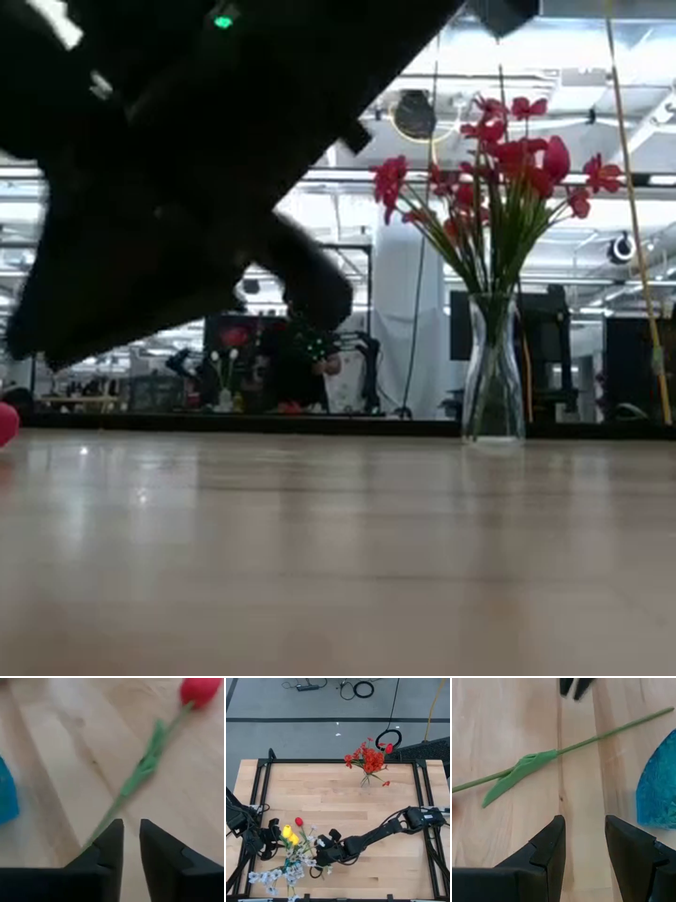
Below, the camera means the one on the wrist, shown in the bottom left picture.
**Question:** In the photo, does the red tulip at pixel 200,690 appear to the left of the hand? (Y/N)
**Answer:** N

**Question:** What's the approach-axis offset to the red tulip at pixel 200,690 from the fingertips?
**Answer:** 10.6cm

**Question:** Up or down in my own frame, to aim at the red tulip at pixel 200,690?
**Answer:** Up

